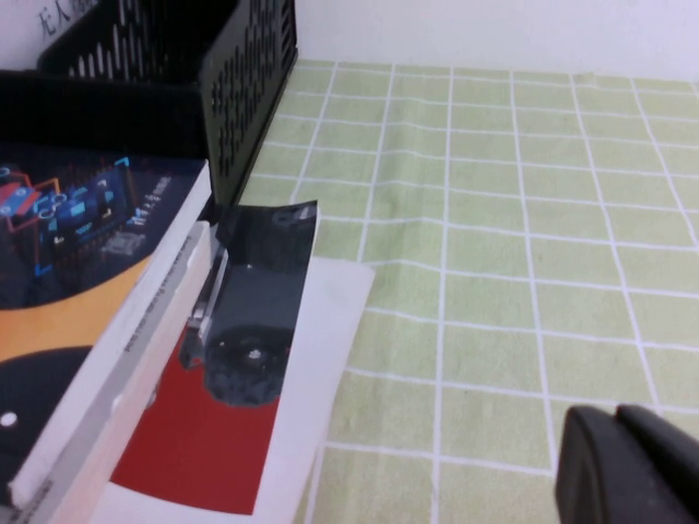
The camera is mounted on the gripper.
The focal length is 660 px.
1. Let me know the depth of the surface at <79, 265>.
Approx. 24.1 cm.
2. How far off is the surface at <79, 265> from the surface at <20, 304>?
Approx. 2.4 cm.
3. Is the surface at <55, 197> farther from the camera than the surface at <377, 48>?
No.
